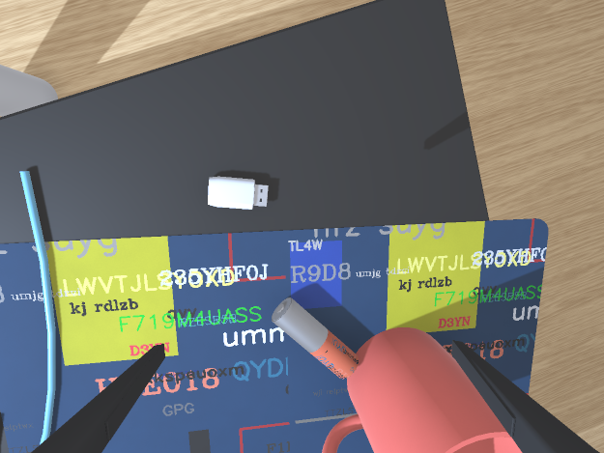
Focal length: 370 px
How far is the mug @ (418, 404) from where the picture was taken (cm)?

21.4 cm

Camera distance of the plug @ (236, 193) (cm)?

24.3 cm

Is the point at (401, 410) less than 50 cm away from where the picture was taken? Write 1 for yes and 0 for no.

1

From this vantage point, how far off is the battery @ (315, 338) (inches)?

10.2 in

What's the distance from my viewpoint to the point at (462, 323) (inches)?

11.8 in

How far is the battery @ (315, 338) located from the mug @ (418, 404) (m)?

0.077 m

